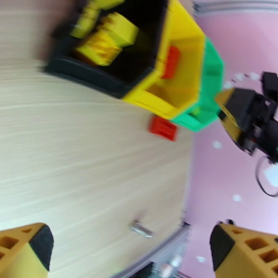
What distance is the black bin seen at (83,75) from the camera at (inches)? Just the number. 7.9
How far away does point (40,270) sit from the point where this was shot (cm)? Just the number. 6.4
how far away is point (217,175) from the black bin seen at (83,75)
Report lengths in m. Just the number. 0.493
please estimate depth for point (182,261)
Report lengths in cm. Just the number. 66.2
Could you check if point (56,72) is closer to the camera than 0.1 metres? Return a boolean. false
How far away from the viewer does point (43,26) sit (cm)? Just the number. 18.0
